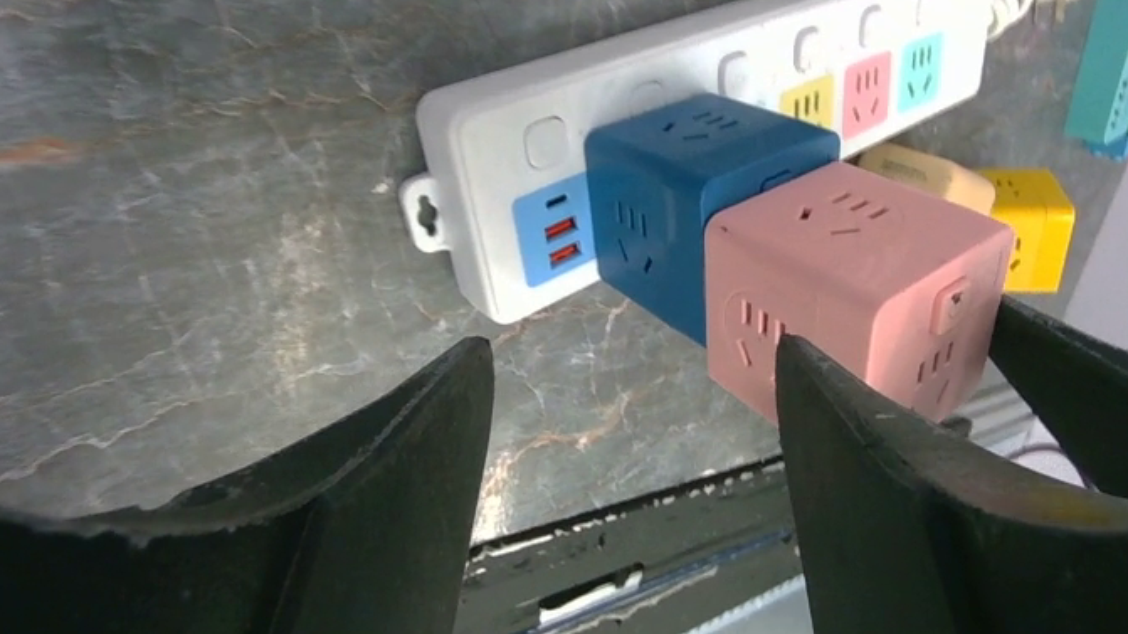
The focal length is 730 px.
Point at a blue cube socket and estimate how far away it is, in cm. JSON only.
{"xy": [685, 160], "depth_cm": 21.1}
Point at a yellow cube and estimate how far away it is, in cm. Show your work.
Pixel: (1031, 211)
Edge pixels: (1023, 170), (1049, 292)
Size in pixels = √((1049 − 1023)² + (292 − 170)²) = 125 px
True size ≈ 7.6 cm
Distance = focal length × true size / size in pixels = 730 × 7.6 / 125 = 44.4 cm
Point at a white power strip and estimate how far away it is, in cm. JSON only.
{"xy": [789, 47], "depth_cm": 28.9}
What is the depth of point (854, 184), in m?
0.208
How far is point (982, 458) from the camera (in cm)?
8.5
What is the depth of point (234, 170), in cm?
20.5
